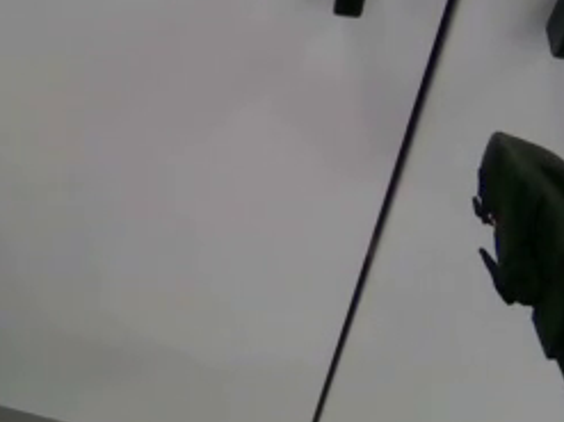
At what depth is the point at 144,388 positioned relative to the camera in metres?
0.59

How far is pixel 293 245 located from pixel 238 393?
189 mm

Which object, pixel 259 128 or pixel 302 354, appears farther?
pixel 302 354

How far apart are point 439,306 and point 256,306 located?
10.9cm

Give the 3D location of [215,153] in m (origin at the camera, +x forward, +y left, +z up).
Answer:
(0.381, 0.035, 0.029)

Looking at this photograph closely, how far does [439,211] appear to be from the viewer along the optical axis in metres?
0.39

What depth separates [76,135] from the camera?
1.265ft

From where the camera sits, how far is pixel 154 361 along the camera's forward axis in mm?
557

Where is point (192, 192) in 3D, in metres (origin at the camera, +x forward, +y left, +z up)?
(0.406, 0.050, 0.010)

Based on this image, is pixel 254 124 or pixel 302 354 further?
pixel 302 354

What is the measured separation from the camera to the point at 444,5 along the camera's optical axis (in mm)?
302

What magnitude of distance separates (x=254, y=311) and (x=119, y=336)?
0.12 metres

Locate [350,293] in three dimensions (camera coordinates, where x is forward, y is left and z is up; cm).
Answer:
(45.2, -3.7, -4.8)

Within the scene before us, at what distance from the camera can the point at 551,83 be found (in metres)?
0.32

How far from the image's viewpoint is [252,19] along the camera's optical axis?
1.038ft

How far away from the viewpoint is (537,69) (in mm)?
319

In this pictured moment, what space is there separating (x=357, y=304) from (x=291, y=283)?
0.04m

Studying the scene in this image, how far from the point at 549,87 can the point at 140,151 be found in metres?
0.19

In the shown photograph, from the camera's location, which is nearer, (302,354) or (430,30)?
(430,30)

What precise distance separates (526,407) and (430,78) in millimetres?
270

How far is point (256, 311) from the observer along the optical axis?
0.48 meters
